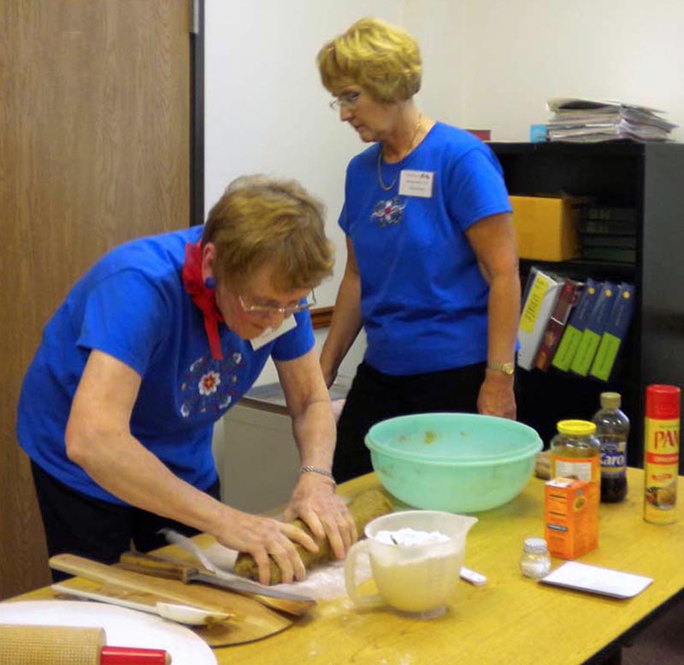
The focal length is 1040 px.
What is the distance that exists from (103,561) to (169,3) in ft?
6.24

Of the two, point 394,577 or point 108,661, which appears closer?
point 108,661

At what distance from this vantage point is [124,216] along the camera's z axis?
3.02 metres

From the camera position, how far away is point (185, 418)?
1647mm

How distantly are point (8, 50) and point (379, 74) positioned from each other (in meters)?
1.08

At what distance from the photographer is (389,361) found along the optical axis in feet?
7.77

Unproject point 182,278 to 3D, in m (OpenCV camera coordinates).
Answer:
(-0.24, -0.08, 1.55)

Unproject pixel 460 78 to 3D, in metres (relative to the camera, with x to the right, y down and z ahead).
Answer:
(0.45, -0.98, 3.98)

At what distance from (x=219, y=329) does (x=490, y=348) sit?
86 centimetres

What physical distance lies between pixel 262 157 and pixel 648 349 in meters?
1.38

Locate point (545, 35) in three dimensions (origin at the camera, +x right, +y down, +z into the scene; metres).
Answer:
(0.73, -1.06, 3.71)

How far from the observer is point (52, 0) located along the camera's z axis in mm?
2762

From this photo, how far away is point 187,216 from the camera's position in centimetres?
319

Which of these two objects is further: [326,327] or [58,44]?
[326,327]

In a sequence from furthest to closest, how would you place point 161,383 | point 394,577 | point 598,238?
1. point 598,238
2. point 161,383
3. point 394,577

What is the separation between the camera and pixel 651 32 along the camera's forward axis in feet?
11.2

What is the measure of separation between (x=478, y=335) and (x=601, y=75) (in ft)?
5.33

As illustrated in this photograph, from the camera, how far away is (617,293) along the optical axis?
3225mm

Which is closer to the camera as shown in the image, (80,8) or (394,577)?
(394,577)

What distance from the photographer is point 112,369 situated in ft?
4.66

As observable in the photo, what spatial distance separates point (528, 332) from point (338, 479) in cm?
127

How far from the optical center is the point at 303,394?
1875 millimetres

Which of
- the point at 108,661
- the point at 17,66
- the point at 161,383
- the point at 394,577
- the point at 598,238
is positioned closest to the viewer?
the point at 108,661
